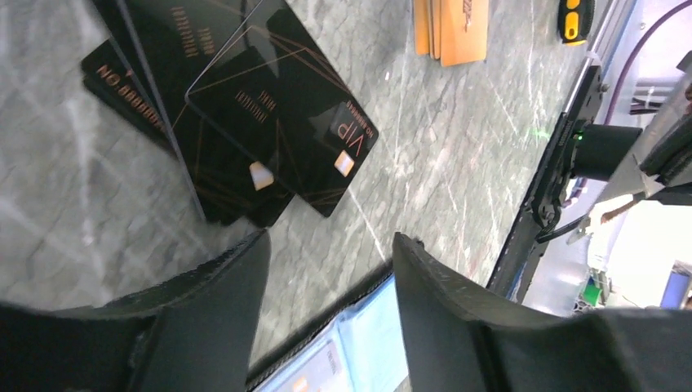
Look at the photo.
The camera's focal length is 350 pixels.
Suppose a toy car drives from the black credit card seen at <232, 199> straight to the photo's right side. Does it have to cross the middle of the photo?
yes
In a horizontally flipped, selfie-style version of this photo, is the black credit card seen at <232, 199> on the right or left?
right
